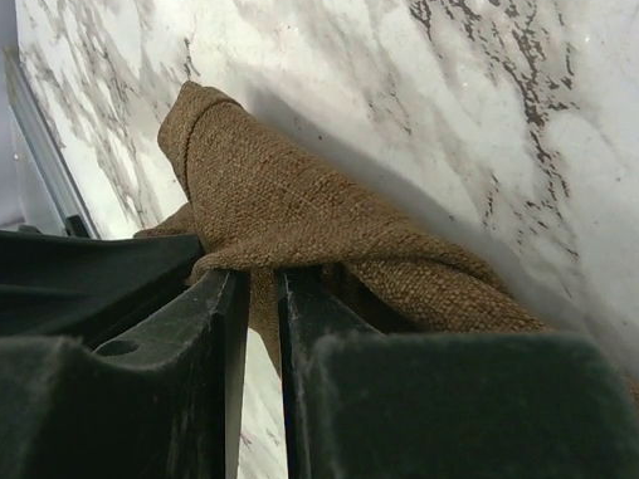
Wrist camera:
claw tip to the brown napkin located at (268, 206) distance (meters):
0.03
